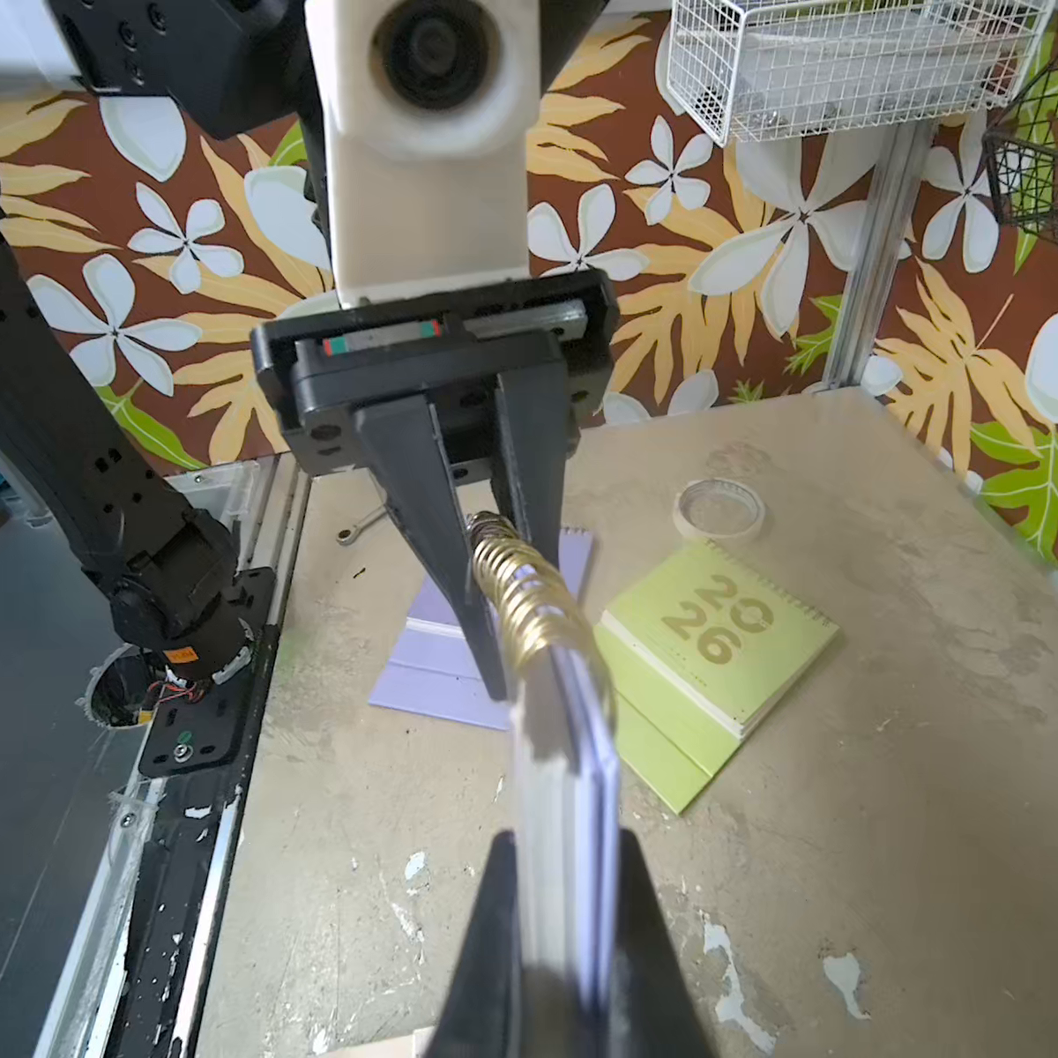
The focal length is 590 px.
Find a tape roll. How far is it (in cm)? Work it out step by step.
Pixel: (718, 509)
Endpoints: (674, 509), (764, 509)
Span in the image = 764 - 674 = 90 px
True span ~ 9.4 cm
Depth = focal length * true span / span in the image = 590 * 9.4 / 90 = 61.6 cm
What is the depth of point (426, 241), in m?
0.156
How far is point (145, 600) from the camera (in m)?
0.423
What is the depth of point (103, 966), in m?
0.375
